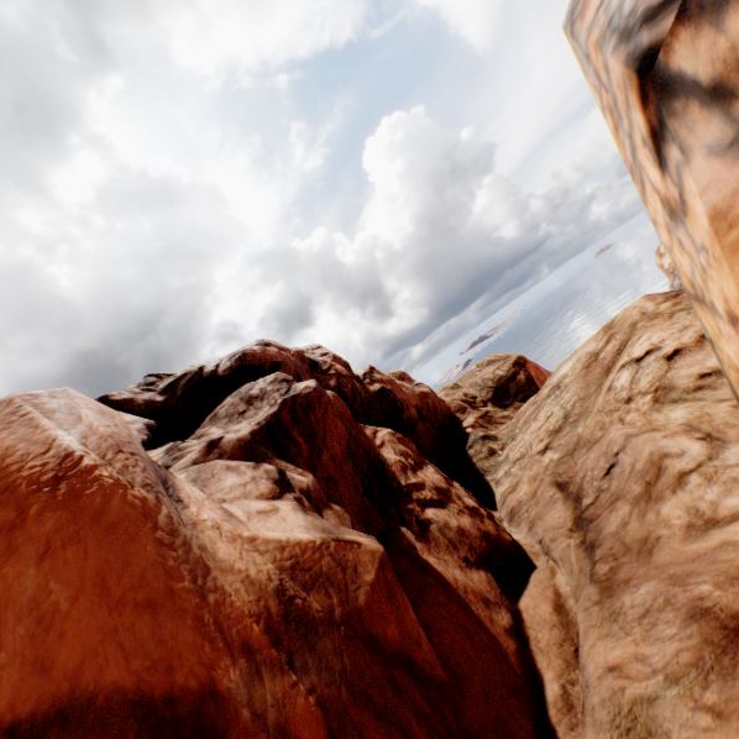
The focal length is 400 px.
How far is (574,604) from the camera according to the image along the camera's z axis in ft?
27.2

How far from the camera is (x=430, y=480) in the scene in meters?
12.7

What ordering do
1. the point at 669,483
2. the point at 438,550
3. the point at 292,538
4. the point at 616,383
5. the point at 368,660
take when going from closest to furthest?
the point at 368,660
the point at 292,538
the point at 669,483
the point at 438,550
the point at 616,383

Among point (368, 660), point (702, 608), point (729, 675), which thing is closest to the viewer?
point (368, 660)

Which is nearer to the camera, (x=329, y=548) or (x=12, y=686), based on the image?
(x=12, y=686)

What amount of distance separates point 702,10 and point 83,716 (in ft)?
18.2

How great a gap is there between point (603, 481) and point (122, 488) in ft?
33.7

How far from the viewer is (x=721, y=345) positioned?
5.48m

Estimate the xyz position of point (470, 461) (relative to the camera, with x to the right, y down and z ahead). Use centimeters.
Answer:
(494, 455, 1915)

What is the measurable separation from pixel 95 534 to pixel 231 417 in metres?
9.71

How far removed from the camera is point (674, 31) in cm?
348

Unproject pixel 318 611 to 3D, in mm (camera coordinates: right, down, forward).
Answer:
(-295, 1404, 2262)

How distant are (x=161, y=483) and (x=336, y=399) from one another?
12.6 meters

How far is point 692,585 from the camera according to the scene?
519cm

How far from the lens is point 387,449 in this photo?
1408cm

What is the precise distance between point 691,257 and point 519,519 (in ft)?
32.8

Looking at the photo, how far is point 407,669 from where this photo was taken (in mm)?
2332

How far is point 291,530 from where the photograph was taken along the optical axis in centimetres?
318

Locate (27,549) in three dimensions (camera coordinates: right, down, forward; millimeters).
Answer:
(-1335, 707, 1556)

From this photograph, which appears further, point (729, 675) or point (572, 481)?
point (572, 481)

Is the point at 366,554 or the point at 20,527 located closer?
the point at 20,527

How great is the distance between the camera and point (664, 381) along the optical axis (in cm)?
1008

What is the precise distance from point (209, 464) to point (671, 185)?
21.9 feet
